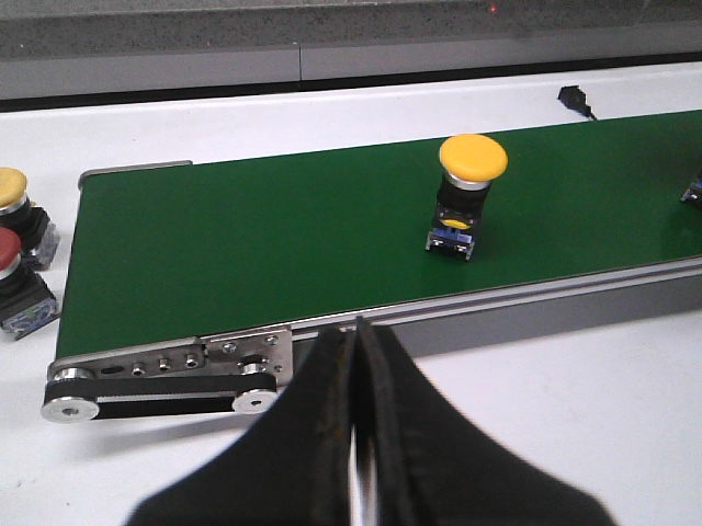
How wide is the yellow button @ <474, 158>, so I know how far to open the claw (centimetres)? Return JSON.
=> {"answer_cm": 3.7}
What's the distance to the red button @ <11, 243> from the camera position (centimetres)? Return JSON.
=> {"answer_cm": 33.7}
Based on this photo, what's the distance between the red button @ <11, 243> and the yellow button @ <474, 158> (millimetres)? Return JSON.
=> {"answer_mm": 286}
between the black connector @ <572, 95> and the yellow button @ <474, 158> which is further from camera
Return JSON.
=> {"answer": "black connector"}
